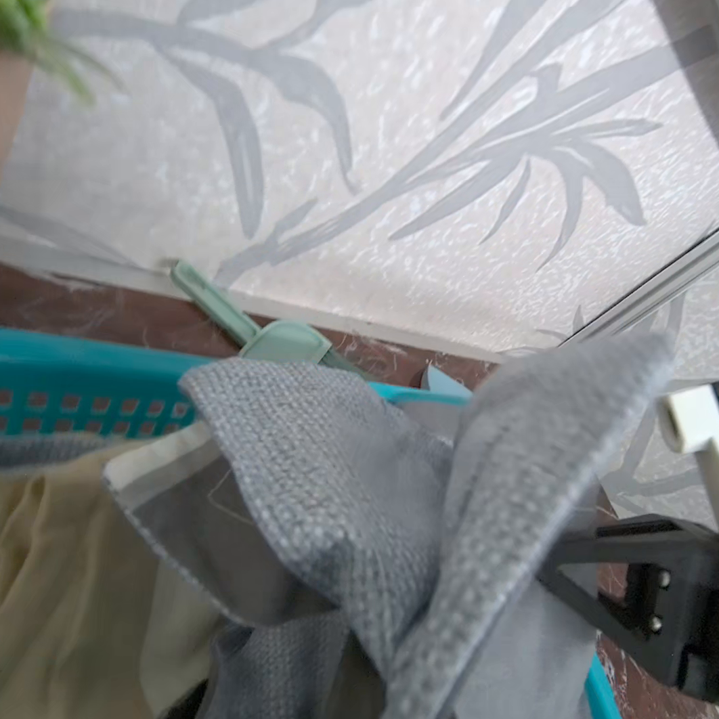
L/R offset from the gripper to the beige cloth located at (x=24, y=603) (inches; use signs: + is right) ... -3.8
fingers to the beige cloth located at (x=24, y=603) forward along the gripper's pointing direction (inches) ... 0.8
